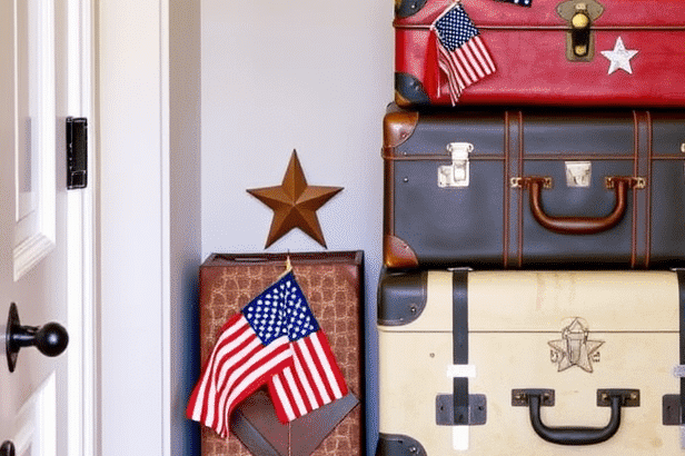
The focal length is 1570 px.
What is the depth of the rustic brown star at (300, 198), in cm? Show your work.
Edge pixels: (295, 150), (265, 247)
True size ~ 22.3 cm
Size in pixels = sqrt((295 - 265)**2 + (247 - 150)**2) = 102 px
Distance from the camera = focal length * true size / size in pixels = 1570 * 22.3 / 102 = 343.2 cm
